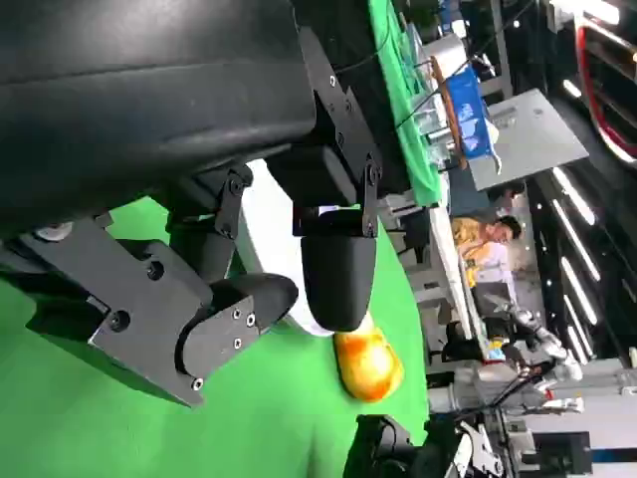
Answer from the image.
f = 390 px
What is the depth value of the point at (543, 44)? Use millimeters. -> The camera is 5527 mm from the point at (543, 44).
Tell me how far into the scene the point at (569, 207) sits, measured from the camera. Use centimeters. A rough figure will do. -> 545 cm, roughly.
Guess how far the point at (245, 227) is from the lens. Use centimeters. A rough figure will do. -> Close to 24 cm.
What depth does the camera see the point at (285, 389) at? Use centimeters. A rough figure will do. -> Roughly 28 cm.
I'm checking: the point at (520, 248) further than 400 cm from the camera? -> Yes
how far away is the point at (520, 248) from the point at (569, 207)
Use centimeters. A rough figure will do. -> Approximately 86 cm.
